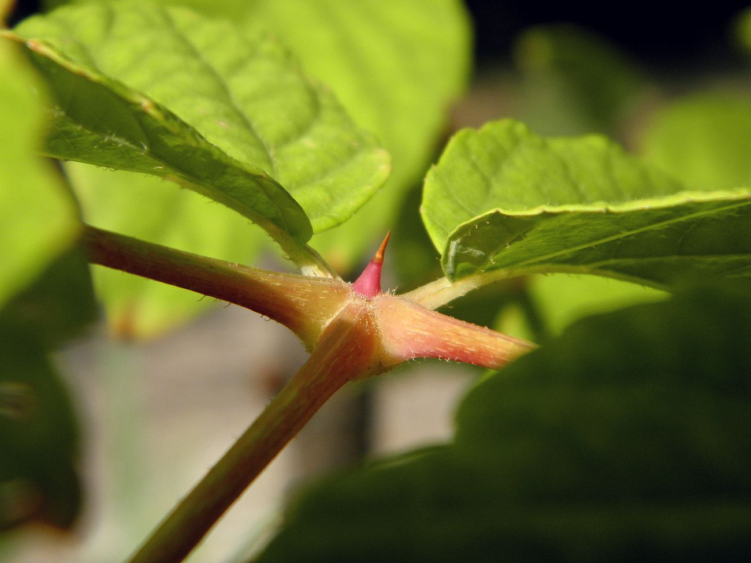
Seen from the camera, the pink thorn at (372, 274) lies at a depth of 111 mm.
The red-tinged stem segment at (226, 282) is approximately 4 mm in width.
